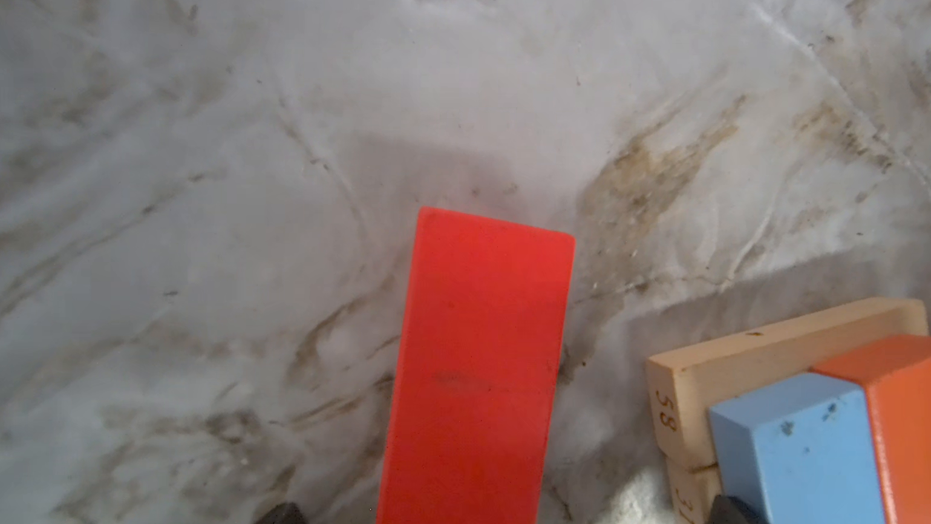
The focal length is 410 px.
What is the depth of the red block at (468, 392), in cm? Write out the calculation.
Physical size: about 2.9 cm
Edge pixels: (395, 382), (552, 404)
Apparent size = sqrt((552 - 395)^2 + (404 - 382)^2) = 159 px
Depth = focal length * physical size / apparent size = 410 * 2.9 / 159 = 7.5 cm
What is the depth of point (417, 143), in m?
0.100
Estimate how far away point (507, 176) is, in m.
0.104
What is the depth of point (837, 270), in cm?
12.1
